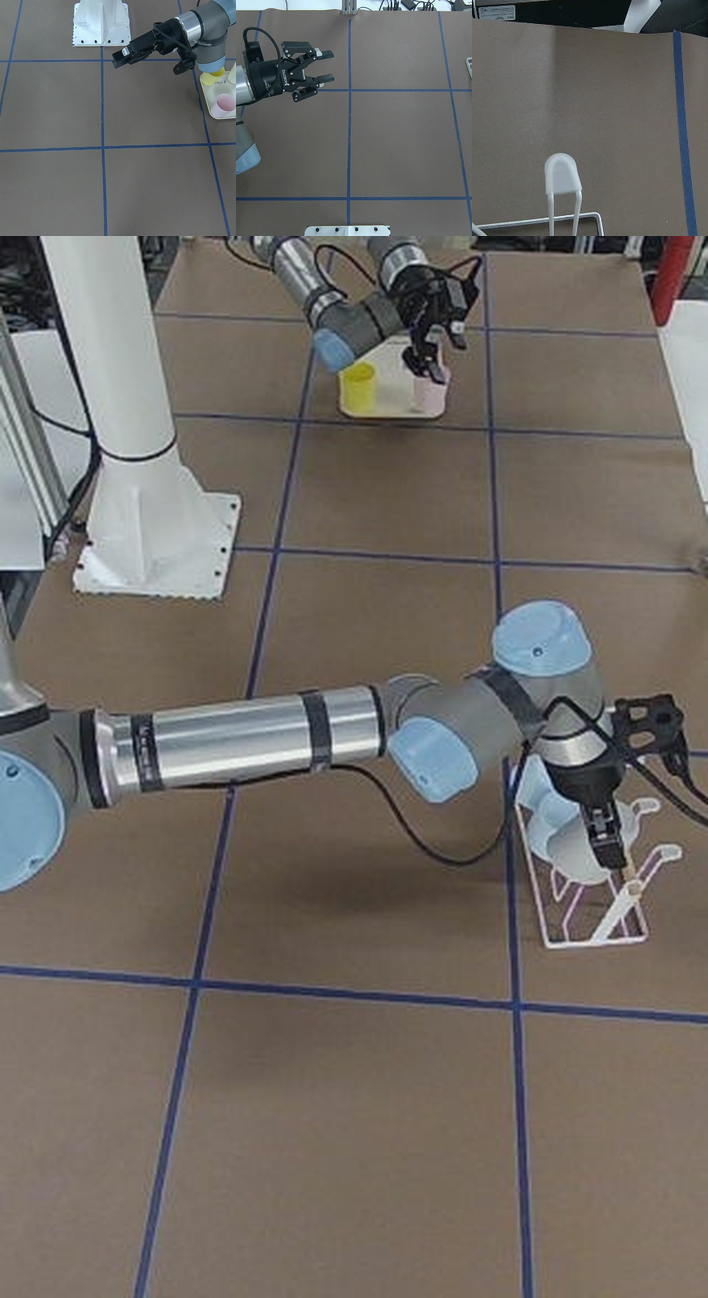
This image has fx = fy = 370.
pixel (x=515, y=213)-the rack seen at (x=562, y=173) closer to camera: The rack seen at (x=562, y=173)
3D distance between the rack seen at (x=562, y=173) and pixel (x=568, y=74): 9.0 in
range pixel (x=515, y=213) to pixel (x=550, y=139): 3.3 in
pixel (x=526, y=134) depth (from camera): 15.4 in
